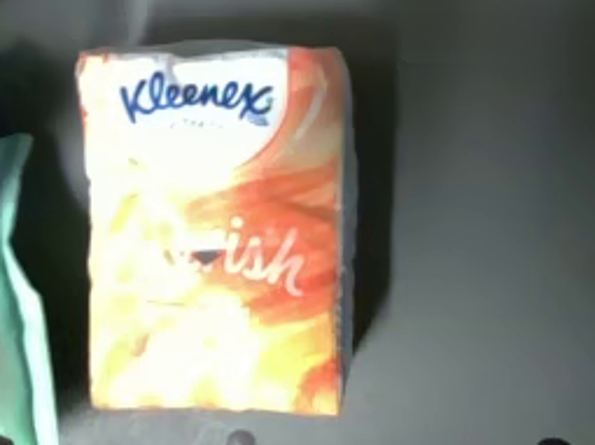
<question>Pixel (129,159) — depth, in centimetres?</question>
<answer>15.1 centimetres</answer>
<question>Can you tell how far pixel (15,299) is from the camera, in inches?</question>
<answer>6.2 inches</answer>
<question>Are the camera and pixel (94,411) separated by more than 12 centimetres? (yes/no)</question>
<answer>yes</answer>
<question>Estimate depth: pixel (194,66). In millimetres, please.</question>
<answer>149 millimetres</answer>
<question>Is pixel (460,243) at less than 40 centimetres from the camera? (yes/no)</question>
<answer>yes</answer>
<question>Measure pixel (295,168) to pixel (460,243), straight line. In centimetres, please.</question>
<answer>4.7 centimetres</answer>
